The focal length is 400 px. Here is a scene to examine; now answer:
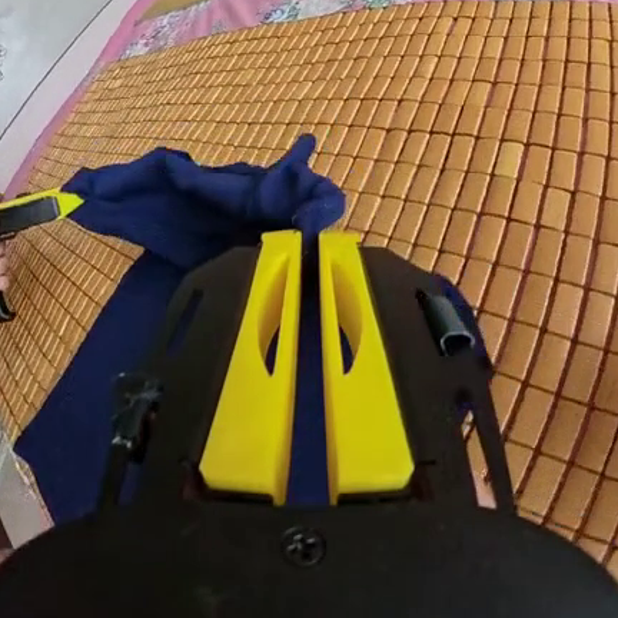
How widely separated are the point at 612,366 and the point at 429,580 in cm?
29.2

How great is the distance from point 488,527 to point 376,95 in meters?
0.498

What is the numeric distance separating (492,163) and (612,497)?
0.307 meters

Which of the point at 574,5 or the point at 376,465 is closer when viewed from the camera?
the point at 376,465

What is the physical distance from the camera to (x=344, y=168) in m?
0.437

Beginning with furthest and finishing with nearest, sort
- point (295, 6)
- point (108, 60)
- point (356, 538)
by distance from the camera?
point (108, 60) > point (295, 6) > point (356, 538)

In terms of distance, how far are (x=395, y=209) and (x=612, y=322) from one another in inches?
8.93

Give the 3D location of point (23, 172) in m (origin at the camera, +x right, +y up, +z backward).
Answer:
(-0.964, 0.418, -1.091)

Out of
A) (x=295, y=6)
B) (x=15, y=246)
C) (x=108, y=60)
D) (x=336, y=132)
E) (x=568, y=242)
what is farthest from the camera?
(x=108, y=60)

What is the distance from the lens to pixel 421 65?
431mm

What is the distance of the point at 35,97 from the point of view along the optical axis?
108.5 centimetres

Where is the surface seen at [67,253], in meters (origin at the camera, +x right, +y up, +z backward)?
(-0.466, 0.091, -0.690)

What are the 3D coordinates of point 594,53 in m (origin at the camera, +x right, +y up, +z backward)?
(0.324, 0.267, -0.317)

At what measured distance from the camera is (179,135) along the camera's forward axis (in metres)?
0.645

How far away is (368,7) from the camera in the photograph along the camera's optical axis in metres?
0.534

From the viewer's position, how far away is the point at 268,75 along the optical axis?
0.589 metres

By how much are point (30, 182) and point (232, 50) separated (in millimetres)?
785

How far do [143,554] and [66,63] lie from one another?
1626 mm

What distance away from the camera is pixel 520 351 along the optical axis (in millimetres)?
290

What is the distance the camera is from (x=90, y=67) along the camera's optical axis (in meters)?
1.170

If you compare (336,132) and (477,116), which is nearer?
(477,116)

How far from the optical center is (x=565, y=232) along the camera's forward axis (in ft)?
0.979

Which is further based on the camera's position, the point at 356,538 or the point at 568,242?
the point at 568,242
